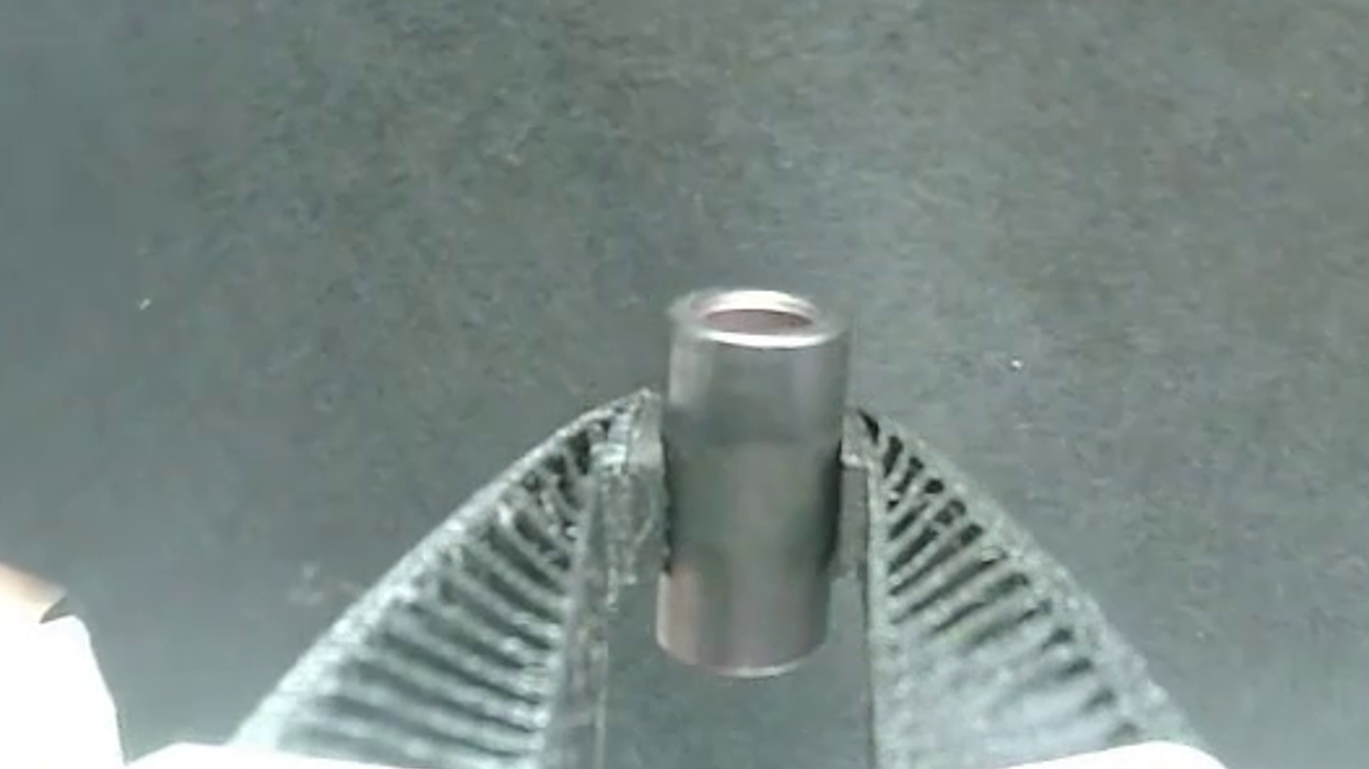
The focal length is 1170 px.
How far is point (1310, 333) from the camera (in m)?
0.232
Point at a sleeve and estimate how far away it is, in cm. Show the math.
Location: (754, 507)
Edge pixels: (665, 478), (839, 486)
Size in pixels = sqrt((839 - 665)^2 + (486 - 478)^2) = 174 px
Actual size: about 1.8 cm
Distance = focal length * actual size / size in pixels = 1170 * 1.8 / 174 = 12.1 cm
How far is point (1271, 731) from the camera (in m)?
0.225
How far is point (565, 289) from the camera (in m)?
0.254
